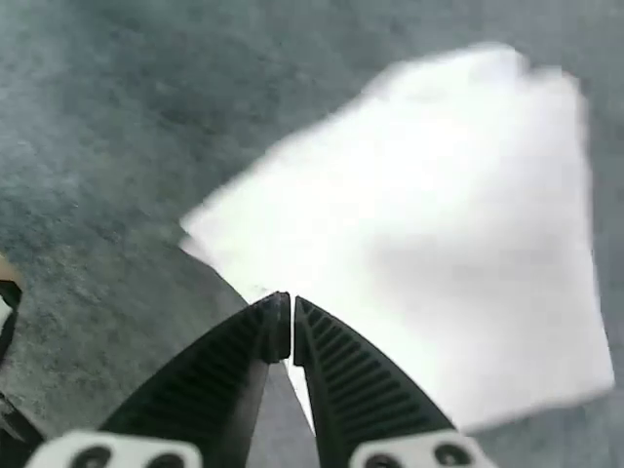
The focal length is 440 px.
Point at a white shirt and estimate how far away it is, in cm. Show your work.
Pixel: (439, 253)
Endpoints: (240, 293), (591, 210)
Size in the image = sqrt((591 - 240)^2 + (293 - 210)^2) = 361 px
Physical size: about 16.5 cm
Depth = focal length * physical size / size in the image = 440 * 16.5 / 361 = 20.1 cm
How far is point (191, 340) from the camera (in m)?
0.220
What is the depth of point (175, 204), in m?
0.193
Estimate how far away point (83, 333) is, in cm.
21.8
